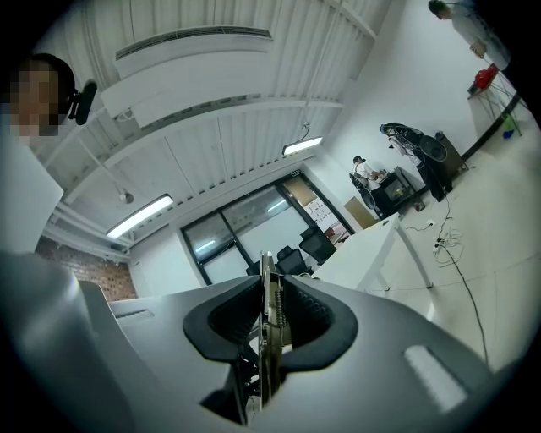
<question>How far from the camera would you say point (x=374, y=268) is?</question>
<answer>About 1.5 ft.</answer>
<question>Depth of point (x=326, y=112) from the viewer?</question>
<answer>About 7.6 ft.</answer>
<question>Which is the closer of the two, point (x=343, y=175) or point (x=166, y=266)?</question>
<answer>Point (x=166, y=266).</answer>
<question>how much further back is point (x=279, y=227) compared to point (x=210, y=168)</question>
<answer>About 2.4 ft.</answer>
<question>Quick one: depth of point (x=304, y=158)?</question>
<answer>About 10.7 ft.</answer>
